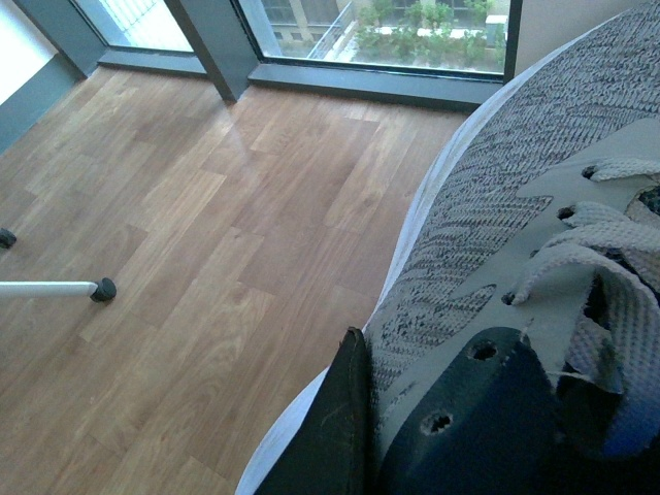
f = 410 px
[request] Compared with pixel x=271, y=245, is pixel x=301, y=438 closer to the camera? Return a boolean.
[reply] true
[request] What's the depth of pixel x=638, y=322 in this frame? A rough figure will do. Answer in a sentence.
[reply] That's 70 mm.
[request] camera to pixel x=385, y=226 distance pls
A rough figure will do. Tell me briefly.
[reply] Looks like 855 mm.
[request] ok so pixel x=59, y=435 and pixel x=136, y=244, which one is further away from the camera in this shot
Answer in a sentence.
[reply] Pixel x=136, y=244 is deeper.
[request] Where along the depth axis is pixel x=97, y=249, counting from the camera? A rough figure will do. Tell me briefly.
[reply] Approximately 1076 mm.
